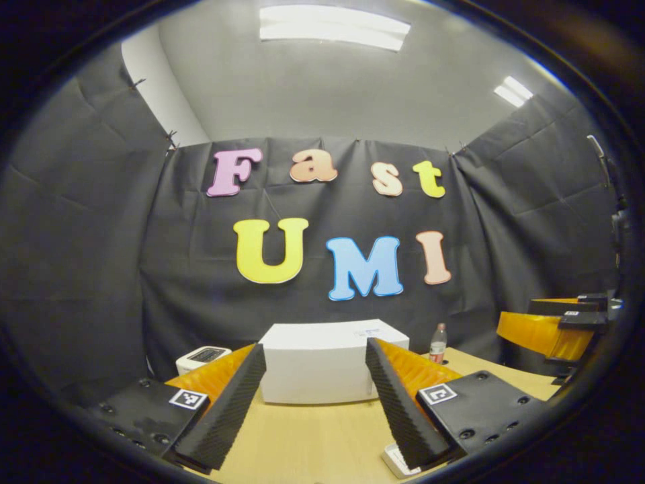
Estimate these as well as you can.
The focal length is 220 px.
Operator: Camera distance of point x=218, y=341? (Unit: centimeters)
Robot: 77.2 cm
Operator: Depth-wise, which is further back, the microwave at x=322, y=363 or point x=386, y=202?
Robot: point x=386, y=202
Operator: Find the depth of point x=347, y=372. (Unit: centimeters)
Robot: 50.2 cm
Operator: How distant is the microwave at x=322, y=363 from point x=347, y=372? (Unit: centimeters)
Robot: 8.4 cm
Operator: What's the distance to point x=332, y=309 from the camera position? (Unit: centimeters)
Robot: 90.4 cm
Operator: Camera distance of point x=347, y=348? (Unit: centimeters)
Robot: 51.5 cm
